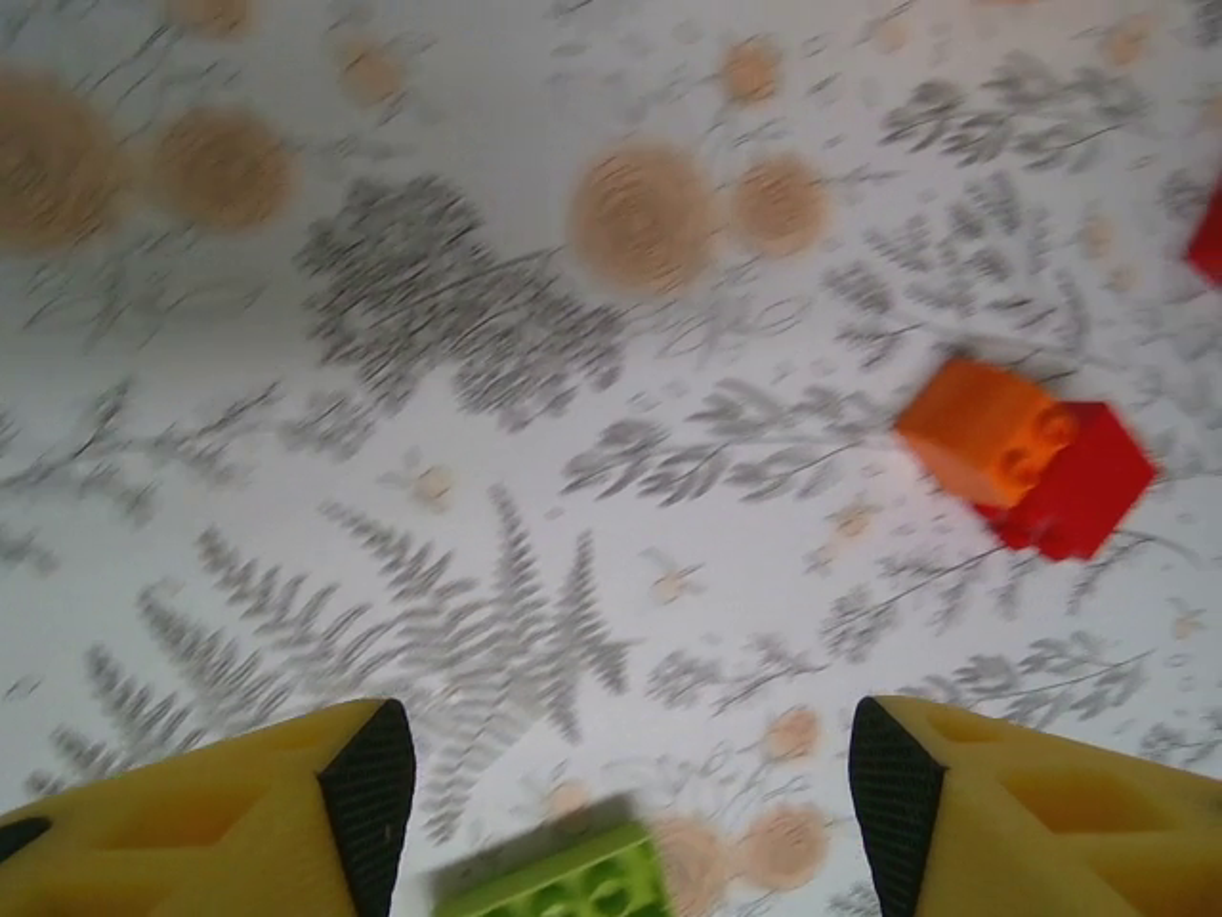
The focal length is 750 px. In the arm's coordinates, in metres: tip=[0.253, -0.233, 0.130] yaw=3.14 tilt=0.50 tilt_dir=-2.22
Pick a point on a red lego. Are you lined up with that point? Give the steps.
Red lego: pixel (1100, 472)
Going straight down, the gripper lands at: (497, 563)
Offset right in the picture: about 0.174 m
Offset up in the picture: about 0.020 m
Picture right, in the arm's axes = (cos(yaw), sin(yaw)) = (cos(3.14), sin(3.14)) = (-1.000, 0.002)
Picture up, in the arm's axes = (-sin(yaw), cos(yaw)) = (-0.002, -1.000)
Move = offset right * picture right + offset up * picture up = 0.174 * (-1.000, 0.002) + 0.020 * (-0.002, -1.000) = (-0.174, -0.020) m
Target = tip + move = (0.253, -0.233) + (-0.174, -0.020) = (0.079, -0.253) m
Length of the move = sqrt((-0.174)^2 + (-0.020)^2) = 0.175 m
Lined up (within 0.02 m)? 0.175 >= 0.02, so no
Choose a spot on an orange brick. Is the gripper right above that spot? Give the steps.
Orange brick: pixel (986, 430)
Going straight down, the gripper lands at: (497, 563)
Offset right in the picture: about 0.140 m
Offset up in the picture: about 0.033 m
Picture right, in the arm's axes = (cos(yaw), sin(yaw)) = (cos(3.14), sin(3.14)) = (-1.000, 0.002)
Picture up, in the arm's axes = (-sin(yaw), cos(yaw)) = (-0.002, -1.000)
Move = offset right * picture right + offset up * picture up = 0.140 * (-1.000, 0.002) + 0.033 * (-0.002, -1.000) = (-0.140, -0.033) m
Target = tip + move = (0.253, -0.233) + (-0.140, -0.033) = (0.113, -0.266) m
Length of the move = sqrt((-0.140)^2 + (-0.033)^2) = 0.144 m
Lined up (within 0.02 m)? 0.144 >= 0.02, so no
